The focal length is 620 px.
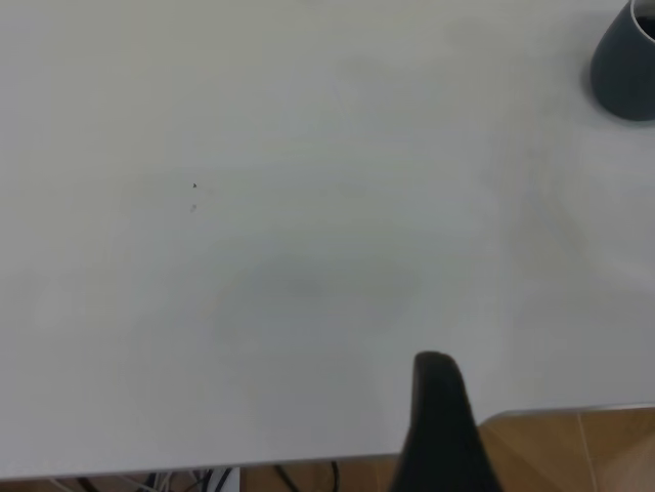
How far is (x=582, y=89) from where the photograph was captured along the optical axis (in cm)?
58.2

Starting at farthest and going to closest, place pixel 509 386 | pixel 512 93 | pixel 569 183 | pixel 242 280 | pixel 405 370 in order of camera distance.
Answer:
1. pixel 512 93
2. pixel 569 183
3. pixel 242 280
4. pixel 509 386
5. pixel 405 370

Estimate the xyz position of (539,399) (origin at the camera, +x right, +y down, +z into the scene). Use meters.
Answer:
(0.151, 0.107, 0.464)

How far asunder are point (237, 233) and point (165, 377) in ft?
0.425

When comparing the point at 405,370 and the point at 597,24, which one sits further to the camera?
the point at 597,24

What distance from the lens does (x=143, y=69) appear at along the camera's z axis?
1.957 ft

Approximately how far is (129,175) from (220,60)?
0.477 feet

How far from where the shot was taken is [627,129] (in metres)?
0.563

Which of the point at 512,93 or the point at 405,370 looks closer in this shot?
the point at 405,370

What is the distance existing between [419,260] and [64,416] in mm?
292

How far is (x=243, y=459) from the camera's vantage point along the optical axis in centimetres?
44.7

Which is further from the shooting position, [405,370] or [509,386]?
[509,386]

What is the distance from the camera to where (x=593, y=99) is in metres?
0.577

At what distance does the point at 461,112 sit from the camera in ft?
1.880

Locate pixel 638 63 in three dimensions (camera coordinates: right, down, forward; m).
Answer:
(0.247, -0.155, 0.515)

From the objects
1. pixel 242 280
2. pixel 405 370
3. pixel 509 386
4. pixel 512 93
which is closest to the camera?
pixel 405 370

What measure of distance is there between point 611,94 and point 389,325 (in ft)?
0.947

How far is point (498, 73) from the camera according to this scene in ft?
1.940

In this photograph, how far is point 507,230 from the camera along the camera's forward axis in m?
0.522

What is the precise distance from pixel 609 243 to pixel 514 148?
11.4cm

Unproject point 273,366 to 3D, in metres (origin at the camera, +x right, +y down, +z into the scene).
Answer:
(-0.046, 0.086, 0.475)

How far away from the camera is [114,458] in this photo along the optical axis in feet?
1.470

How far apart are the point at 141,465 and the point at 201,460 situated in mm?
42
